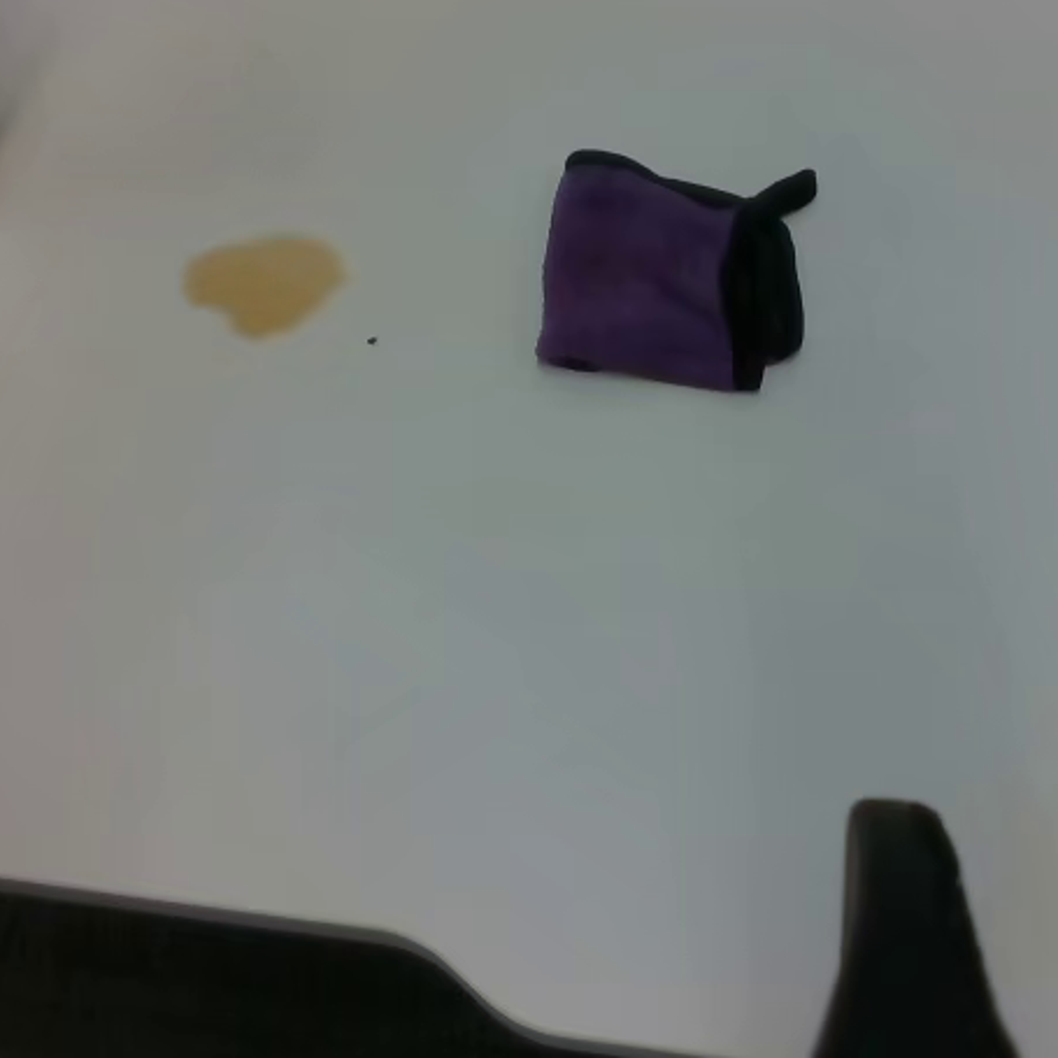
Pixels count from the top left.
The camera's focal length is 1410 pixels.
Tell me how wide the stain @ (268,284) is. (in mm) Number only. 64
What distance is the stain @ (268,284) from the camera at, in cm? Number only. 61
